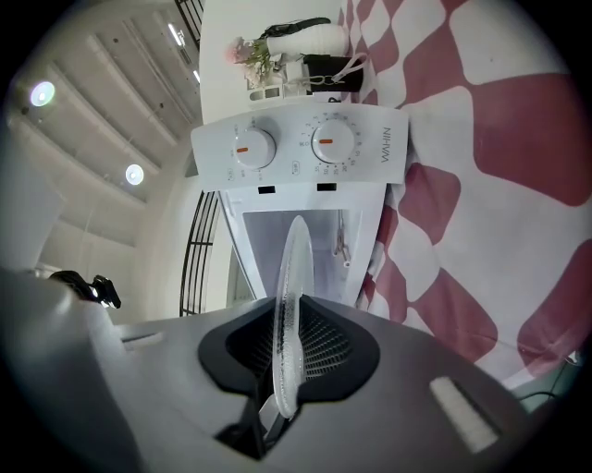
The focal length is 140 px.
Prompt: Quick one: depth of point <204, 272>? (in inches) Just the number.
Response: 98.6

Prompt: For this image, determine the depth of point <253, 148>. (in inches) Just the number.
Response: 4.3

Prompt: Give me the depth of point <183, 154>. (in inches) Just the number.
Response: 119.0

Prompt: Report the depth value at point <405, 138>. (in inches) Just the number.
Response: 4.1

Prompt: Seen from the camera, which is farther off, point <253, 115> or point <363, 248>?
Response: point <363, 248>

Prompt: How far back from the lens is point <192, 212>? (in inches) Just the number.
Response: 107.5

Prompt: Compute the norm of the vector from point <253, 115> to point <192, 212>. (in inches) Just the number.
Response: 138.2

